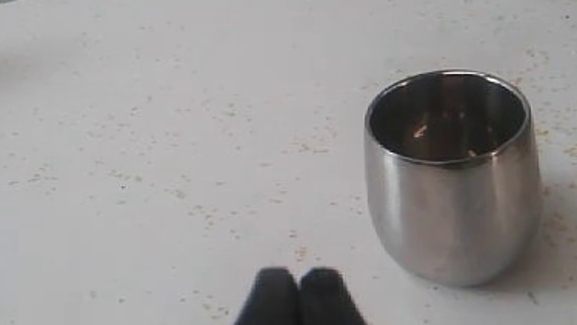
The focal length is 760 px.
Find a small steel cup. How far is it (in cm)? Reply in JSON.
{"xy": [431, 224], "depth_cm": 29.7}
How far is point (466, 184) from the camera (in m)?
0.284
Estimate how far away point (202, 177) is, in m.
0.421
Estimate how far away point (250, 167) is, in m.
0.422
